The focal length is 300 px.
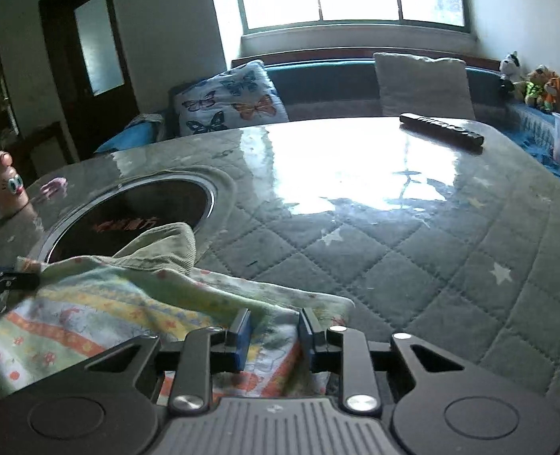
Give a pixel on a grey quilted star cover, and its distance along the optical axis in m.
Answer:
[414,255], 0.213 m

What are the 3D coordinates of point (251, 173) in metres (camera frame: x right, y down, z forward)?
(-0.037, -0.070, 0.385)

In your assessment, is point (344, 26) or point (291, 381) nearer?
point (291, 381)

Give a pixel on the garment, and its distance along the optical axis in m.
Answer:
(86, 311), 0.172 m

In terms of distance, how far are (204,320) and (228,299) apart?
0.061 feet

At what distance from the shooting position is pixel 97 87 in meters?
2.263

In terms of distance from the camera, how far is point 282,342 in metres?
0.136

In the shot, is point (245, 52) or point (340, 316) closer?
point (340, 316)

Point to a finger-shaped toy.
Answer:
(6, 185)

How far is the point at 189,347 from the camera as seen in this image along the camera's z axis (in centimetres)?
8.0

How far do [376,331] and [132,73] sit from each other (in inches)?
97.07

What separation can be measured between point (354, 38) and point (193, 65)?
1341mm

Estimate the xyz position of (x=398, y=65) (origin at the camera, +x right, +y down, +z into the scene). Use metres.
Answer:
(0.703, -0.976, 1.479)

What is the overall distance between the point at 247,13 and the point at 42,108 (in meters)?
2.188

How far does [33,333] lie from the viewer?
0.524ft

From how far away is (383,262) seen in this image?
21.3 centimetres

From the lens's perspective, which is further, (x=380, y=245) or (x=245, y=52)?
(x=245, y=52)

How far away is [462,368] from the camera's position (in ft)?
0.197

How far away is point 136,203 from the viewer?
0.381 m

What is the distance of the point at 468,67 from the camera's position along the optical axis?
1457 millimetres

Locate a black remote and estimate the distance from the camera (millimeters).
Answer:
[440, 129], 429 millimeters
